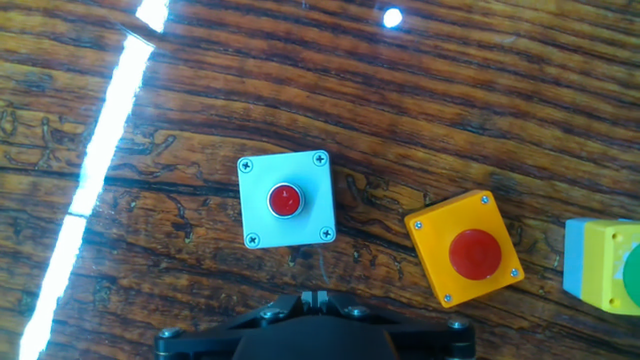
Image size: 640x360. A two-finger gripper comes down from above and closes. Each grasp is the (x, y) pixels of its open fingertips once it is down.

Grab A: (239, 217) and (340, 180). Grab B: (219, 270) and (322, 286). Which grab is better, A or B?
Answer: A

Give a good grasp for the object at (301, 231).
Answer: [[235, 203], [343, 193]]

